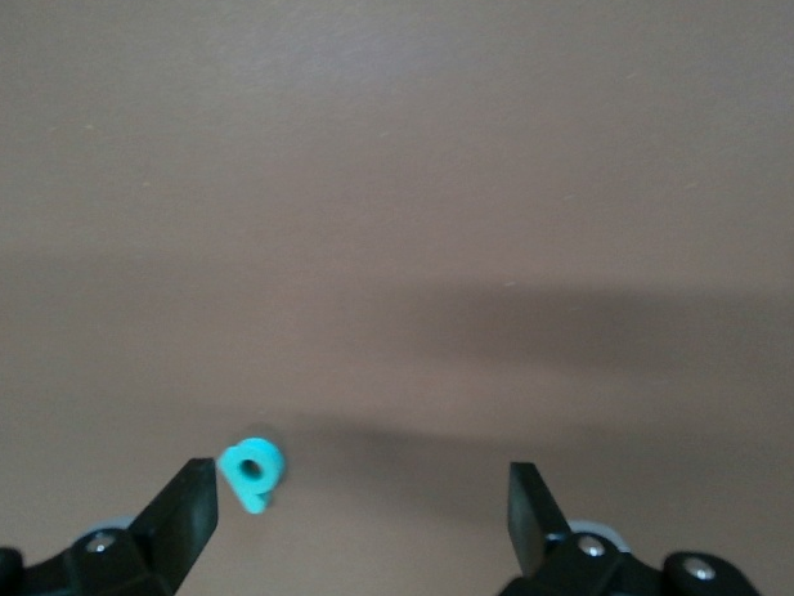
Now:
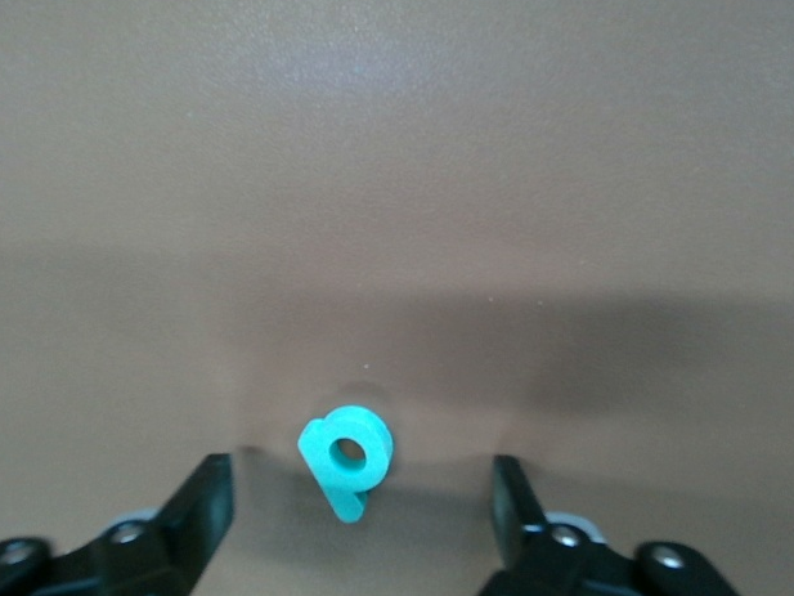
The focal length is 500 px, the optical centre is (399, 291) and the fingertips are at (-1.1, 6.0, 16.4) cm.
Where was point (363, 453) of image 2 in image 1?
[262, 469]
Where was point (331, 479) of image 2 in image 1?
[240, 485]
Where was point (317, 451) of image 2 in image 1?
[230, 467]
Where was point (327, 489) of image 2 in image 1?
[237, 492]
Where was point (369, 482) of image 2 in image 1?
[266, 487]
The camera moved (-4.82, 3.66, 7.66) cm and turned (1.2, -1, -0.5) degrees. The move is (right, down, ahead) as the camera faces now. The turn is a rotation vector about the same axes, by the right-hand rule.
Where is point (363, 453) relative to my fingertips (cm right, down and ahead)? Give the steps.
In image 1: (262, 469)
Lens distortion: small
Corrected for the turn = (262, 469) rotated by (-1.2, 1, 0.5) degrees = (269, 479)
Shift in x = 269 − 363 = -94 px
Pixels from centre = 269 − 399 = -130 px
Depth = (focal length × move right − pixels from centre × move ahead) / shift = (500 × (-4.82) − (-130) × 7.66) / (-94) = (-2410 − (-995.8)) / (-94) = -1414.2 / (-94) = 15.0 cm
Right of the camera = (x − centre x) × depth / focal length = (363 − 399) × 15.0 / 500 = -1.1 cm
Down from the camera = (y − centre y) × depth / focal length = (453 − 291) × 15.0 / 500 = 4.9 cm
From the fingertips = (right, down, depth) − fingertips = (-1.1, 4.9, 15.0) − (-1.1, 6.0, 16.4) = (0.0, -1.1, -1.4) cm
Would closing now pinch that exact spot? maybe
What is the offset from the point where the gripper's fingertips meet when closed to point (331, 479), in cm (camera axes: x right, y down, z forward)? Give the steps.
In image 1: (240, 485)
Lens distortion: small
Corrected for the turn = (240, 485) rotated by (-1.2, 1, 0.5) degrees = (247, 495)
Shift in x = 247 − 331 = -84 px
Pixels from centre = 247 − 399 = -152 px
Depth = (focal length × move right − pixels from centre × move ahead) / shift = (500 × (-4.82) − (-152) × 7.66) / (-84) = (-2410 − (-1164.32)) / (-84) = -1245.68 / (-84) = 14.8 cm
Right of the camera = (x − centre x) × depth / focal length = (331 − 399) × 14.8 / 500 = -2.0 cm
Down from the camera = (y − centre y) × depth / focal length = (479 − 291) × 14.8 / 500 = 5.6 cm
From the fingertips = (right, down, depth) − fingertips = (-2.0, 5.6, 14.8) − (-1.1, 6.0, 16.4) = (-0.9, -0.4, -1.6) cm
Would closing now pinch that exact spot? yes
